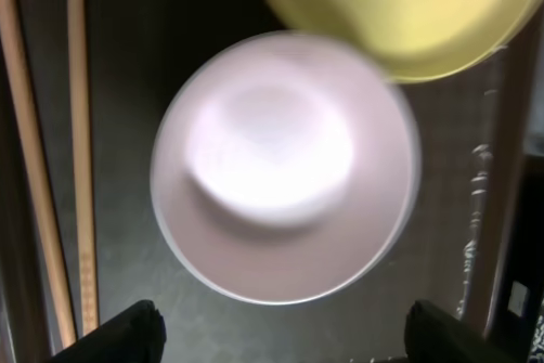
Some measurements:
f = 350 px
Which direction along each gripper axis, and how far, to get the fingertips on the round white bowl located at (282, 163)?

right 0.002 m, up 0.003 m and forward 0.112 m

